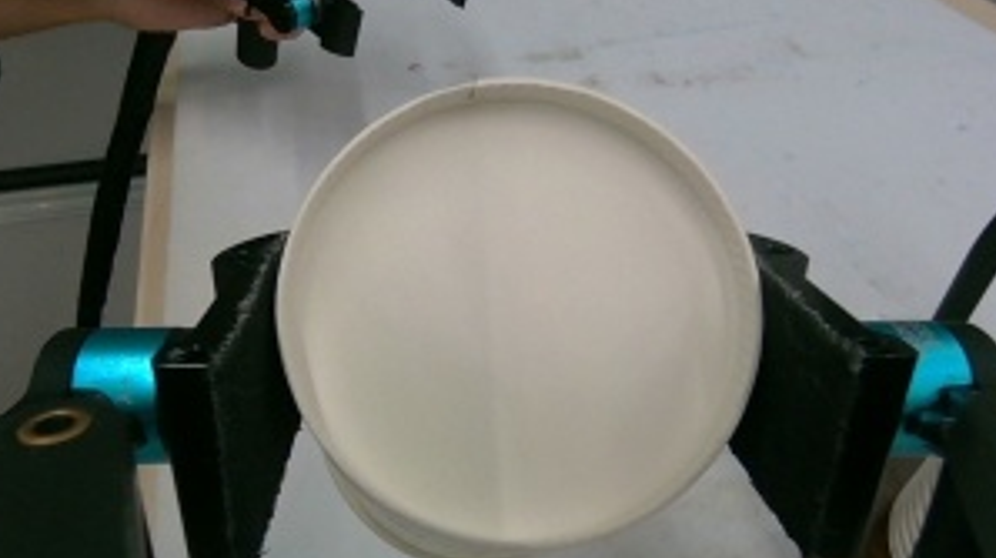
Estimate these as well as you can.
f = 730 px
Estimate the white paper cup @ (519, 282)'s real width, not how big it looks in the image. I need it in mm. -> 60 millimetres
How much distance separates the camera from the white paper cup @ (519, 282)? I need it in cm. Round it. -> 9 centimetres
